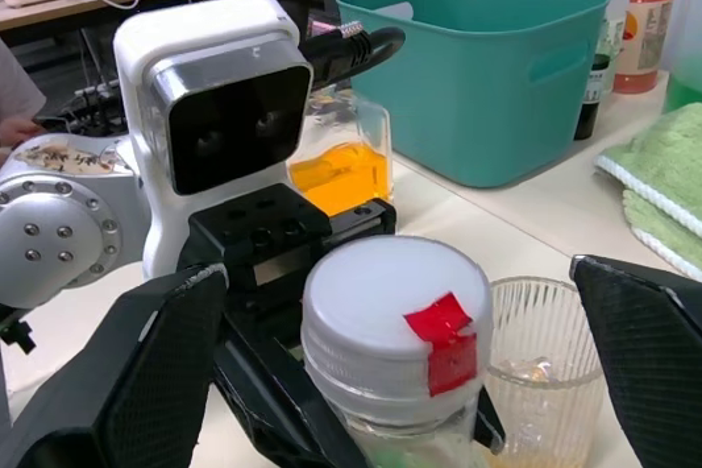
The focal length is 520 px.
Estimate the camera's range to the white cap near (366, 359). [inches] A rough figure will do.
3 inches
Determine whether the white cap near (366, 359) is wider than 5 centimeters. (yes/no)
no
